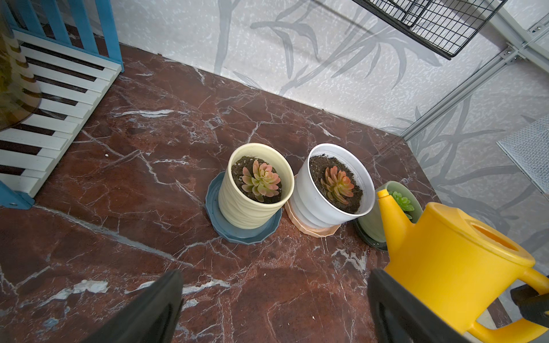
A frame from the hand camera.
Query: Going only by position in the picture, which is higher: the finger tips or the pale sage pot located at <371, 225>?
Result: the pale sage pot located at <371, 225>
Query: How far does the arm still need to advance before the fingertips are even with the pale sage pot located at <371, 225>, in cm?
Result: approx. 25.5 cm
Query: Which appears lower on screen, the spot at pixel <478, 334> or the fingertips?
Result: the spot at pixel <478, 334>
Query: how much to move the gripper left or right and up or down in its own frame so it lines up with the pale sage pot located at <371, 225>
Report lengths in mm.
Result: 210 mm to the right / 196 mm down
